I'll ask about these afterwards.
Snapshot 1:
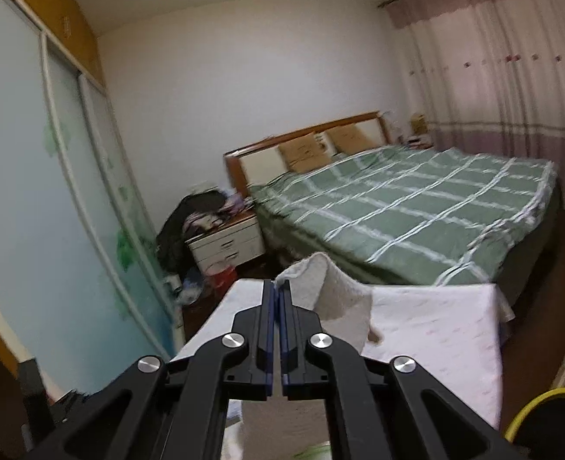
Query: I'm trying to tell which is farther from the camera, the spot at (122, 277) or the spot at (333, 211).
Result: the spot at (333, 211)
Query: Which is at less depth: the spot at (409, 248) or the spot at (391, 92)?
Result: the spot at (409, 248)
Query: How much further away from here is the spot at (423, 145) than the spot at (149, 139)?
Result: 0.82 meters
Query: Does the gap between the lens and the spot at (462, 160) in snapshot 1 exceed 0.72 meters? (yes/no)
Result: yes
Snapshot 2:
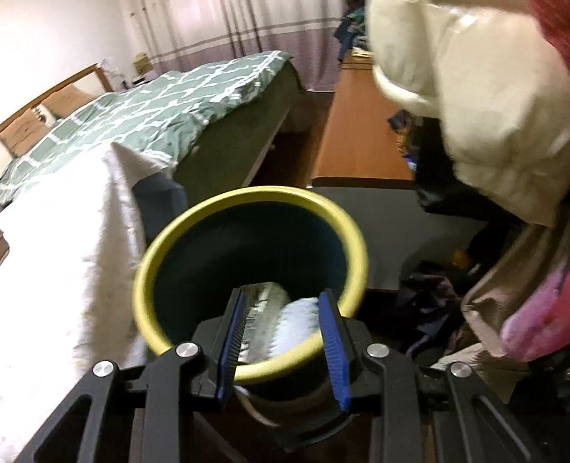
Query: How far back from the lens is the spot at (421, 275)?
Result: 0.63 meters
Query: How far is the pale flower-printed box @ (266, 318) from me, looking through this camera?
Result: 0.36 meters
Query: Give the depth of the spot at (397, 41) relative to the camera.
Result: 0.19 meters
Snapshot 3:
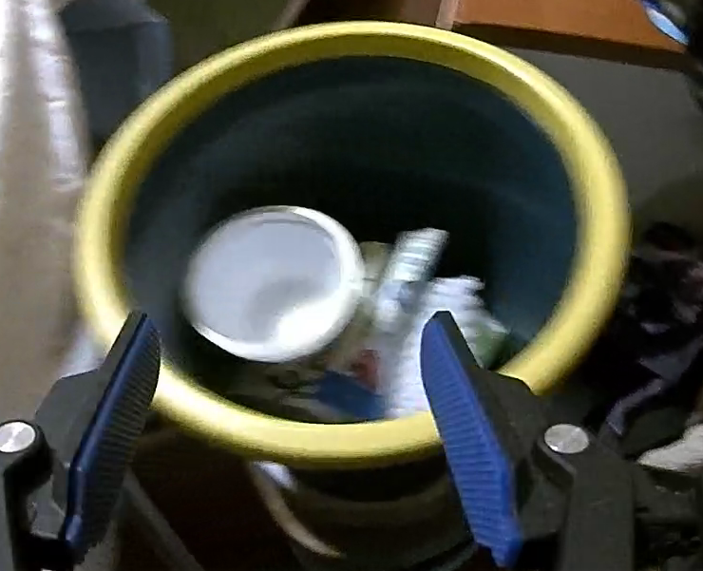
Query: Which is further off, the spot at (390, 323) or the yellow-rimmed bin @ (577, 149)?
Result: the spot at (390, 323)
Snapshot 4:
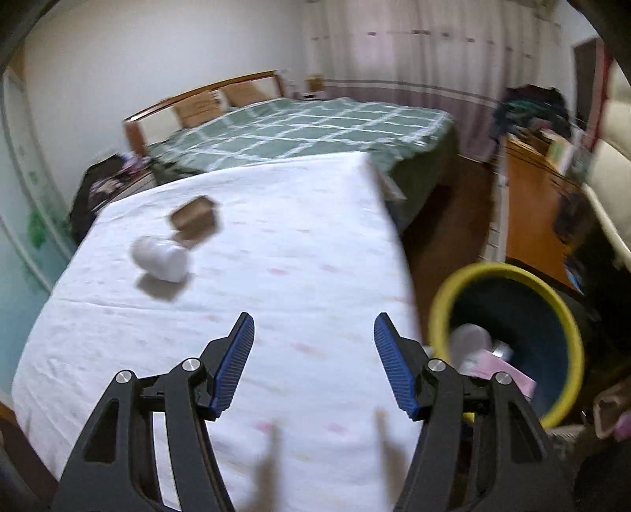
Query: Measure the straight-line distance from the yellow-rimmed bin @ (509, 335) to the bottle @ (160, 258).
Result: 0.50 meters
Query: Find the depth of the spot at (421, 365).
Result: 0.08 meters
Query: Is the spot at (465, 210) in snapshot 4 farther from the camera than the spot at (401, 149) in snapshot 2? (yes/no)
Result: yes
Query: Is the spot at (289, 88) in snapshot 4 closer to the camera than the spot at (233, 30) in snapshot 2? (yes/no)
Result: no
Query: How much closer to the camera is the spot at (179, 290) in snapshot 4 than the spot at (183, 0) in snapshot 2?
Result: 1.91 meters
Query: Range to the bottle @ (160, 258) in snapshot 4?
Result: 0.23 meters
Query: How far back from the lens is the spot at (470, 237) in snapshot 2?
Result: 0.54 meters
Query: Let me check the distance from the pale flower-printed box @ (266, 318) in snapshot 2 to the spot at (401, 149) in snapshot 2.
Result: 0.47 meters
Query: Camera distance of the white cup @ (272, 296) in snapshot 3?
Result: 0.32 meters
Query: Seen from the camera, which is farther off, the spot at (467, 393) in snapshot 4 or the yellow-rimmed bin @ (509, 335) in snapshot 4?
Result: the yellow-rimmed bin @ (509, 335) in snapshot 4
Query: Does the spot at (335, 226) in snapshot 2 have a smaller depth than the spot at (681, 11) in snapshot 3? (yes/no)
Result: yes
